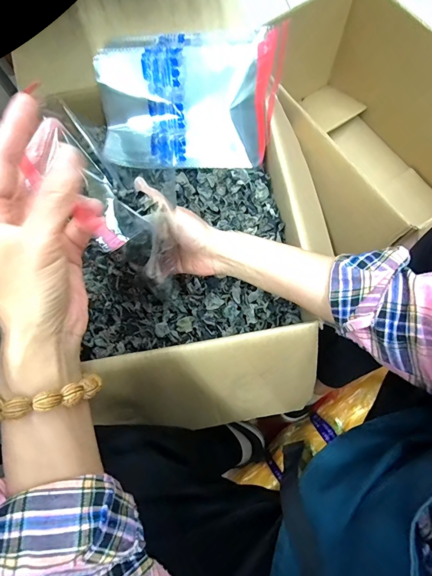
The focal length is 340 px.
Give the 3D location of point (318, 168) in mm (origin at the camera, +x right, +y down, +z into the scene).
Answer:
(181, -211, 594)

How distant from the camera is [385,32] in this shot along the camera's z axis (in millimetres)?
673

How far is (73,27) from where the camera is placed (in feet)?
1.534

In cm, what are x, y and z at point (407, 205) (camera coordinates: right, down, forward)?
(48.1, -20.9, 84.5)

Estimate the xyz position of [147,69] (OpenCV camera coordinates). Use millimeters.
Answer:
(-96, -305, 468)

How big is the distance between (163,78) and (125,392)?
0.425 metres

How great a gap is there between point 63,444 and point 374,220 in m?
0.542

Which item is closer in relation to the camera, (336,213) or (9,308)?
(9,308)

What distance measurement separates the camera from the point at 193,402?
0.412 metres

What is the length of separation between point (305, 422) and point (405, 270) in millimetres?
371

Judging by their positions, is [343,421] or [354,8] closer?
[343,421]

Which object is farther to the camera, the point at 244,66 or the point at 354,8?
the point at 354,8

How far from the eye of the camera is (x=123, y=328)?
0.427 meters

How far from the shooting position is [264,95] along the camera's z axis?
449 millimetres

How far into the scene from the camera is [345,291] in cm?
30.3

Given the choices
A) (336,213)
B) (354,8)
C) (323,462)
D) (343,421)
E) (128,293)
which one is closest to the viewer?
(323,462)

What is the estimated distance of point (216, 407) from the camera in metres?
0.427

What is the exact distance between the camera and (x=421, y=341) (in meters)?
0.279

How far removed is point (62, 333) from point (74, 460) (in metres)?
0.078

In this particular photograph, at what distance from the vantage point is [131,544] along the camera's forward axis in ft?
0.689

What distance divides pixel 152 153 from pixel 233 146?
0.387 feet

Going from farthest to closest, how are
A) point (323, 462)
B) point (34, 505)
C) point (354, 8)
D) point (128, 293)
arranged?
point (354, 8) > point (128, 293) > point (323, 462) > point (34, 505)

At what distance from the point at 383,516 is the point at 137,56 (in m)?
0.580
